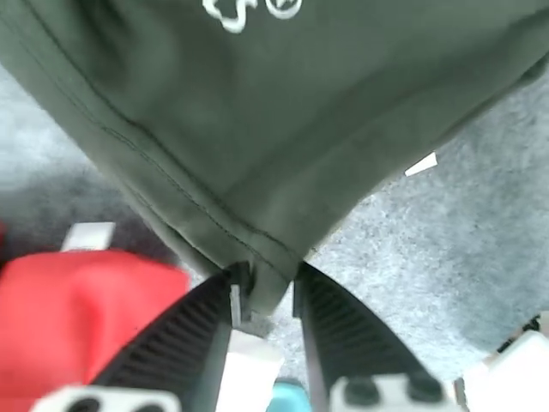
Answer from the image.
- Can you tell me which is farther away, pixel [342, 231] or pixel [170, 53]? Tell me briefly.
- Pixel [342, 231], I'd say.
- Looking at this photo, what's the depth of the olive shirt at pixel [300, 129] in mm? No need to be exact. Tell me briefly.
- 145 mm or so.
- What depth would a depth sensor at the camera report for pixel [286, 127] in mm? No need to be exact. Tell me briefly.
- 144 mm.
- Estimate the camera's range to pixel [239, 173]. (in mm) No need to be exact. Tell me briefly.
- 147 mm.
